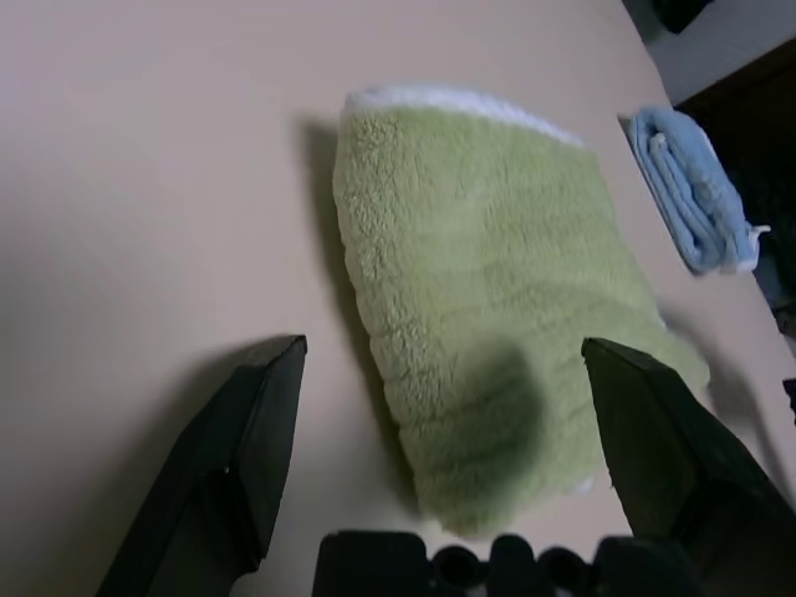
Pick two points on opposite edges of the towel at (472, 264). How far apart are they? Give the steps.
Actual size ≈ 13.4 cm
Edge pixels: (380, 88), (585, 479)
Apparent size = √((585 - 380)² + (479 - 88)²) = 441 px
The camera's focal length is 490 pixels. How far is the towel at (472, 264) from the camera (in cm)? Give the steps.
Distance from the camera = focal length · actual size / apparent size = 490 · 13.4 / 441 = 14.9 cm
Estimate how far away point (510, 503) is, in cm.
13.3
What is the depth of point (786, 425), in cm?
51.8
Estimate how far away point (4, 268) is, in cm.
9.0
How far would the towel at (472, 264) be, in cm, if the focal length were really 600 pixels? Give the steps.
Distance from the camera = focal length · actual size / apparent size = 600 · 13.4 / 441 = 18.2 cm
